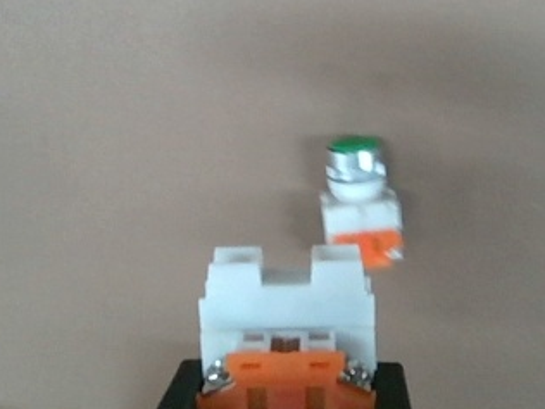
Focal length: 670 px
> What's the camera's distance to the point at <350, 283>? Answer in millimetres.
146 mm
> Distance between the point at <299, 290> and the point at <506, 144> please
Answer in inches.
9.3 in
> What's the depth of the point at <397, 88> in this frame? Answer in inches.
13.3 in
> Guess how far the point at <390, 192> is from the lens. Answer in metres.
0.341 m
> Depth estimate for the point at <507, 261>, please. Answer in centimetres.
36.5 cm
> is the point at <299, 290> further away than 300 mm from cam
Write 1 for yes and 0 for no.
0
